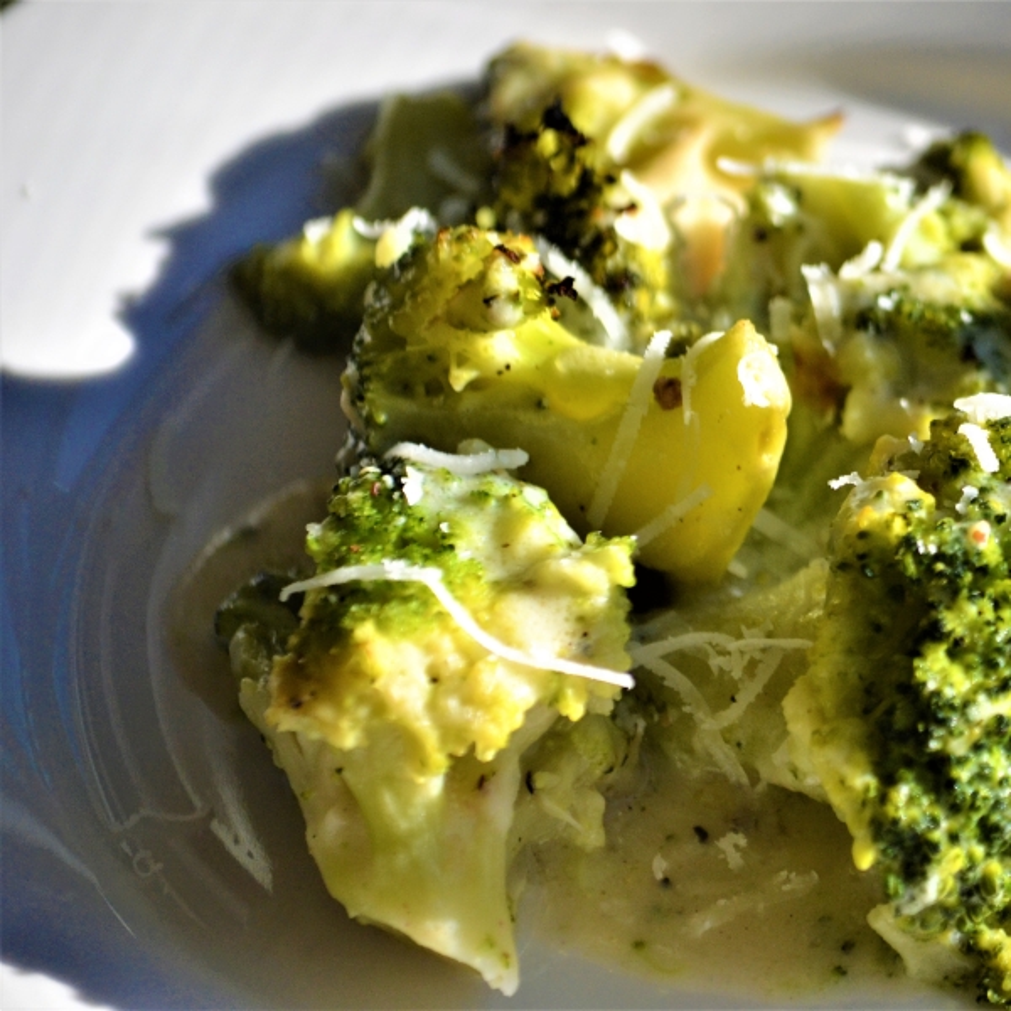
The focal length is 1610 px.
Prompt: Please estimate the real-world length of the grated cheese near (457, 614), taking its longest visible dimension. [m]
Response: 0.034 m.

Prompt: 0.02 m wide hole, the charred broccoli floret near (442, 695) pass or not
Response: No.

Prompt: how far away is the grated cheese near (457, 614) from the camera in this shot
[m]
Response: 0.153 m.

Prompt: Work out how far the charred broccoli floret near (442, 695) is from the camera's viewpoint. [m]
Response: 0.152 m.

